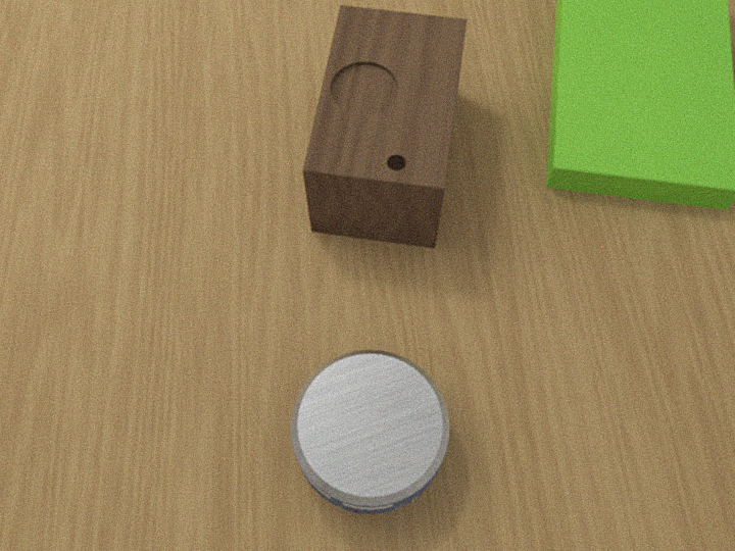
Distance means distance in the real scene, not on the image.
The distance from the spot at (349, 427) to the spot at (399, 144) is 6.4 inches.
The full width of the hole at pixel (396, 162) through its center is 0.4 inches.
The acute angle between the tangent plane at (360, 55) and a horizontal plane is 0°.
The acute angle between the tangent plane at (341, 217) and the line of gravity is 0°.
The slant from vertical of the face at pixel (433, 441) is 90°.
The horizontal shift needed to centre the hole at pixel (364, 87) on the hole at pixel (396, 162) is 2.2 inches.
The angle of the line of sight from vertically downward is 26°.
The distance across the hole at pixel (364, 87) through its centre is 1.6 inches.
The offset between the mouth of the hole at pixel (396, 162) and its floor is 0.4 inches.
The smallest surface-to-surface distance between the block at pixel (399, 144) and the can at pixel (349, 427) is 3.3 inches.
